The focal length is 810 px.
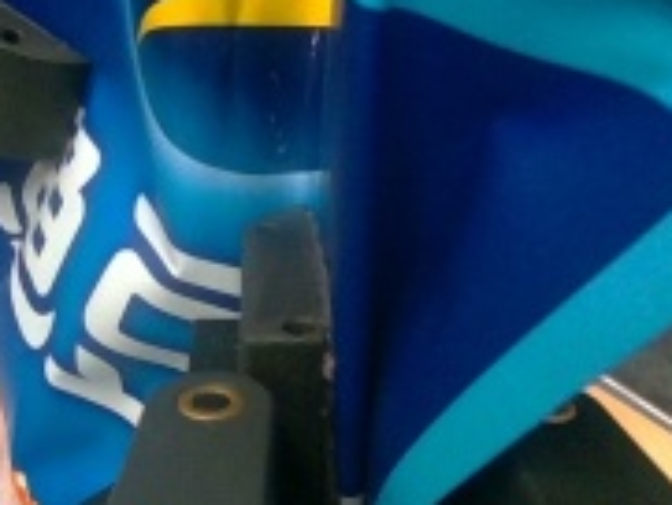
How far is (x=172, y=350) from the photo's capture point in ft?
0.480

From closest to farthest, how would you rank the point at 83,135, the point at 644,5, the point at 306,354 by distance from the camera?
the point at 644,5
the point at 306,354
the point at 83,135

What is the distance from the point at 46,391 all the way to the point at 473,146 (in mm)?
131

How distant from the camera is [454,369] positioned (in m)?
0.066

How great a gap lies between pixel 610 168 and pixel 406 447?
0.101 ft

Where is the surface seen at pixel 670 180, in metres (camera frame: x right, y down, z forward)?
(0.020, -0.004, 0.052)

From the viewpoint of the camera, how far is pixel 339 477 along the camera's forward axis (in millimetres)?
80

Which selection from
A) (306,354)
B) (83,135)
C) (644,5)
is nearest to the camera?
(644,5)

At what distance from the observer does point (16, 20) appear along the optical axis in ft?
0.473

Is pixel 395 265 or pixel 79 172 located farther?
pixel 79 172

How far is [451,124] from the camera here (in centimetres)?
6.2

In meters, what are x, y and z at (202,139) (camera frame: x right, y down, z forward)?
(-0.021, -0.018, 0.126)

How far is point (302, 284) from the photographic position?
91 millimetres

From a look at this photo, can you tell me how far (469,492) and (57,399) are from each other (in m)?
0.114

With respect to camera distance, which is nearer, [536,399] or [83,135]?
[536,399]

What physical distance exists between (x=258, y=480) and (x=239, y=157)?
0.236ft

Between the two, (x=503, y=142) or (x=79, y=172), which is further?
(x=79, y=172)

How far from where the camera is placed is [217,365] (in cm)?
9.0

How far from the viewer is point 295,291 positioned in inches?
3.53

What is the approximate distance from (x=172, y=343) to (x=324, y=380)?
0.071m

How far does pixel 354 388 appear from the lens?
75 mm

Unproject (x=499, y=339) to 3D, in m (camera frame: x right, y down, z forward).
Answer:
(0.012, 0.007, 0.062)
